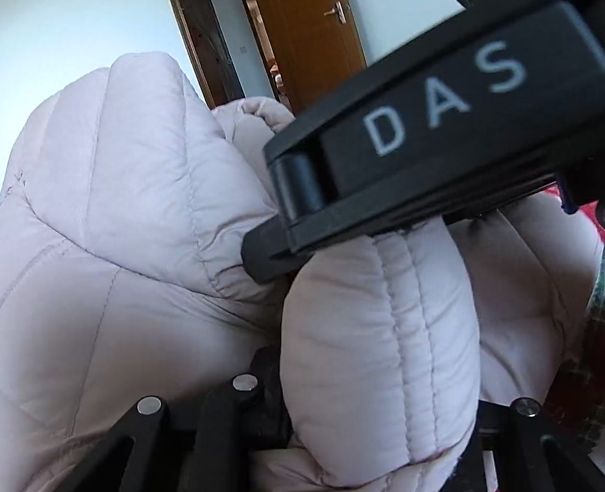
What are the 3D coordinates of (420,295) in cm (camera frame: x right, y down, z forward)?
(2.3, 1.0, 6.0)

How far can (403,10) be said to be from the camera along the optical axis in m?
1.405

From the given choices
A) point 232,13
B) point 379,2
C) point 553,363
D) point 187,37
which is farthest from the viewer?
point 232,13

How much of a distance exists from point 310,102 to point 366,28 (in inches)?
34.95

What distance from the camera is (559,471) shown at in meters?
0.040

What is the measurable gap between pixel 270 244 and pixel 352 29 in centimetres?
206.9

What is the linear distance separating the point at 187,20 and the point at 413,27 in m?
2.852

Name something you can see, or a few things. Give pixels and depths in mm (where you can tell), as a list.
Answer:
- pale pink quilted puffer jacket (125, 272)
- brown wooden door (302, 1): 1762 mm

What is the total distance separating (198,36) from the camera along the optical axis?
120.52 inches

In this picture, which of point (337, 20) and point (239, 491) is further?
point (337, 20)

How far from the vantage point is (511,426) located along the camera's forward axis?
5.8 centimetres

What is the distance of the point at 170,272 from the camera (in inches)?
4.49

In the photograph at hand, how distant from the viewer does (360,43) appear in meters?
1.716

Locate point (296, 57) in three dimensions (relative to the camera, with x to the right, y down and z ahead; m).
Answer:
(-0.081, -1.498, 2.241)

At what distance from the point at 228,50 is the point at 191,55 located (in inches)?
73.70

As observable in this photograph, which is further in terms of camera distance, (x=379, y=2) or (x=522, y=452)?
(x=379, y=2)

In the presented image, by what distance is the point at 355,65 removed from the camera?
6.062 feet

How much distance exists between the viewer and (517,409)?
0.198 ft
